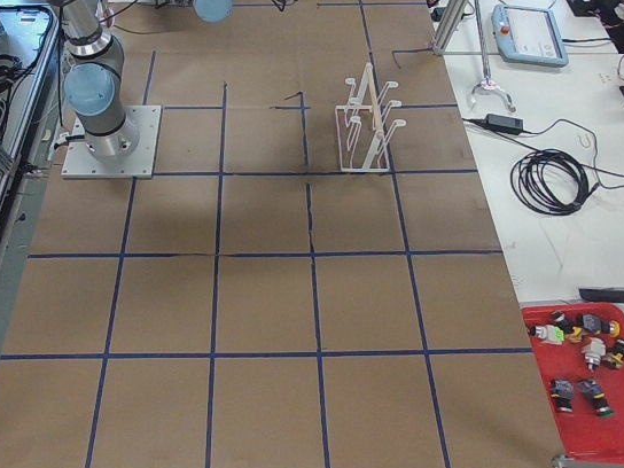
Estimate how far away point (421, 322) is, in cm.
97.5
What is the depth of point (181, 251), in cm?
106.6
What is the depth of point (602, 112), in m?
1.369
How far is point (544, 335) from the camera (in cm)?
100.2
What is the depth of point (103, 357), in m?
0.944
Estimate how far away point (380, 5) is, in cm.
152.6
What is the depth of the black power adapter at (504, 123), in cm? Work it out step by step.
True size ≈ 11.7 cm
Opposite edges: (485, 119), (523, 127)
Size in the image = √((523 - 485)² + (127 - 119)²) = 39 px
Focal length ≈ 420 px
Depth = focal length × true size / size in the image = 420 × 11.7 / 39 = 126.0 cm
